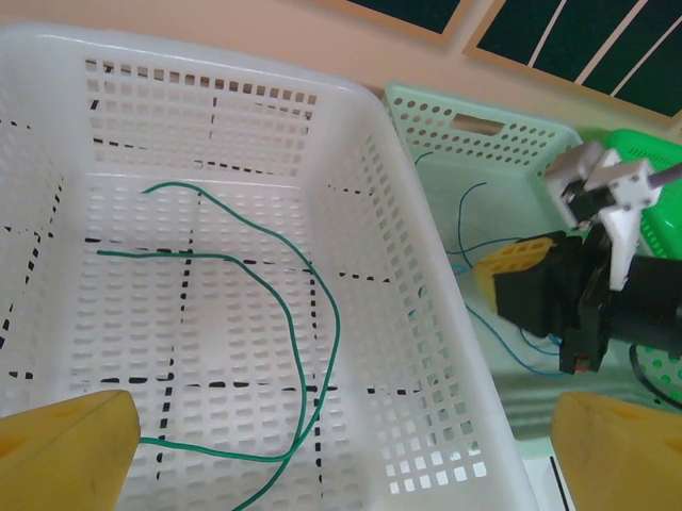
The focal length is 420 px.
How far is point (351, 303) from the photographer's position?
1.072 feet

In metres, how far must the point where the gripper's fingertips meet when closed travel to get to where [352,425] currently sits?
0.22

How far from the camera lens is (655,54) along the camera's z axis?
1.542 ft

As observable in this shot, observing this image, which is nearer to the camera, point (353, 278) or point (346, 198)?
point (353, 278)

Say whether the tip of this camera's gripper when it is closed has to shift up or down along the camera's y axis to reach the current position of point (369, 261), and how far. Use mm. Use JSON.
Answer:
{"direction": "up", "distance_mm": 32}

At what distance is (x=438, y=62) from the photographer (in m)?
0.46

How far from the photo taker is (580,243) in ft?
0.92

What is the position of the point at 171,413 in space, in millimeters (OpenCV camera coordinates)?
(-105, 97, 261)

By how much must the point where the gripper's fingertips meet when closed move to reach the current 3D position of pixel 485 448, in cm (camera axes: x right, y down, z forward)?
(7.4, 6.4, 12.2)

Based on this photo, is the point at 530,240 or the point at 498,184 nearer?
the point at 530,240

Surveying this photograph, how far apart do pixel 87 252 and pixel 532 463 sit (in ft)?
1.22

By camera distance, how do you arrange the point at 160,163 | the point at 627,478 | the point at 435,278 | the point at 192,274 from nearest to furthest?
the point at 627,478
the point at 435,278
the point at 192,274
the point at 160,163

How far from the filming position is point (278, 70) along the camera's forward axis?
0.32m

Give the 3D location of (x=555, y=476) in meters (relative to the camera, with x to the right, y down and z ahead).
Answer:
(0.173, 0.175, 0.334)

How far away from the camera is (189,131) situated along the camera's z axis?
0.34 meters

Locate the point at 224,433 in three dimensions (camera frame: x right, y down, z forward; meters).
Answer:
(-0.072, 0.111, 0.265)

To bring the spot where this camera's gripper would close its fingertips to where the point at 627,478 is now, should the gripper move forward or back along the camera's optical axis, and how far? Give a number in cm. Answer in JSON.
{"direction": "back", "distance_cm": 2.2}

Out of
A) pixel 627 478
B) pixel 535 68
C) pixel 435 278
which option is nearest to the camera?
pixel 627 478

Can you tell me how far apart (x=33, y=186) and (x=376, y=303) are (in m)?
0.24

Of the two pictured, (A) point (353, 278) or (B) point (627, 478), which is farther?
(A) point (353, 278)

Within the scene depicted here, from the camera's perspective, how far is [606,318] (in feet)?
0.82

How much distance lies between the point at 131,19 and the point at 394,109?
0.27 meters

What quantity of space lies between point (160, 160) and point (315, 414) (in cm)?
23.6

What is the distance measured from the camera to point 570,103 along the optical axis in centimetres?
51.7

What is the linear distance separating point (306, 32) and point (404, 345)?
33.0 cm

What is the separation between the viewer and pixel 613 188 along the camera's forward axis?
21.7cm

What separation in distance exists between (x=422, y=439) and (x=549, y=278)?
131mm
